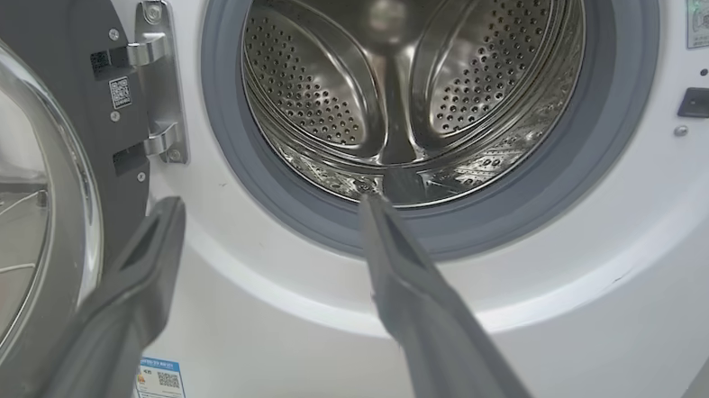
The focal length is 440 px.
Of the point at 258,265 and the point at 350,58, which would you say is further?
the point at 350,58

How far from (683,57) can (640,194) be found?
0.111 m

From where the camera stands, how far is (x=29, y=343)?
254 mm

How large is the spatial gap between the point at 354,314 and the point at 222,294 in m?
0.138

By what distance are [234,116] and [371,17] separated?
39.8 cm

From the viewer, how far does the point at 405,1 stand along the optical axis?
2.239 ft

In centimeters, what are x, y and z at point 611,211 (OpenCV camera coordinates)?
(21.0, 1.0, 40.7)

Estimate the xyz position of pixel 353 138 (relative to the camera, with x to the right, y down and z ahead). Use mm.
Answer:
(-5, -106, 791)

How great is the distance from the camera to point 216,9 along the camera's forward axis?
0.327 m

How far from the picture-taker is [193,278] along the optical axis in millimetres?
439

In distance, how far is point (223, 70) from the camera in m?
0.354

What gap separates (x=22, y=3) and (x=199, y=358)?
0.414 meters

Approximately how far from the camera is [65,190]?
222 millimetres

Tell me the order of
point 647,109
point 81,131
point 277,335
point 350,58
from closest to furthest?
point 81,131 → point 647,109 → point 277,335 → point 350,58

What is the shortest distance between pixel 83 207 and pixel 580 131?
1.208ft

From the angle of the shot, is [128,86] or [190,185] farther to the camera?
[190,185]

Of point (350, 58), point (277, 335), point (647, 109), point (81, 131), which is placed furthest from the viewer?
point (350, 58)

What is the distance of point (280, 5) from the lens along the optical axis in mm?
672

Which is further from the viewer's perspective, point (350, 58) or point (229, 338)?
point (350, 58)

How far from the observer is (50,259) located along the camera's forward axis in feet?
0.849

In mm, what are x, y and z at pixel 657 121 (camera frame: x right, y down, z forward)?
(224, -59, 366)

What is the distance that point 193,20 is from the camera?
33.4 cm

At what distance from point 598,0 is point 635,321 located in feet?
0.923
